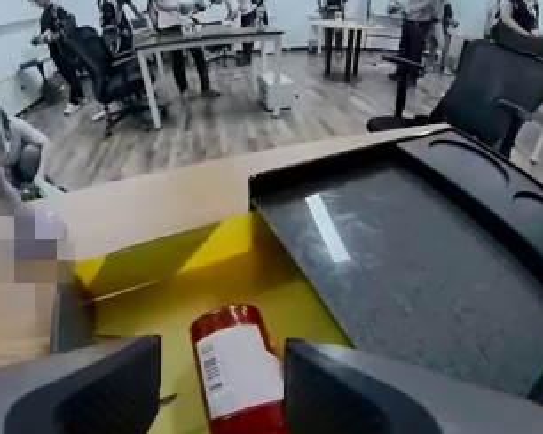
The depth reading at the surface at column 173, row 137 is 215.6 cm.
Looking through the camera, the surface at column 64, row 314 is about 13.5 cm away.
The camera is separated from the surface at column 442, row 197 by 20.8 cm.
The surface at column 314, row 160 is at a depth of 21.0 cm.
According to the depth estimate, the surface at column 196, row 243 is 20.5 cm from the camera.
